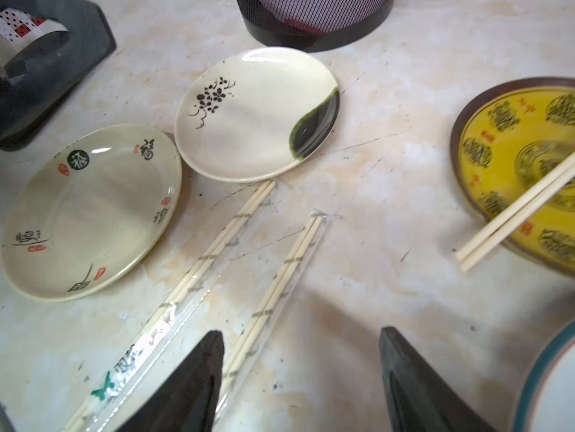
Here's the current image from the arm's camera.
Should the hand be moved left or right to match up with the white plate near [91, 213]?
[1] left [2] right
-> 1
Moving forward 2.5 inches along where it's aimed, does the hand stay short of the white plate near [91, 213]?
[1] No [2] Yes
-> 2
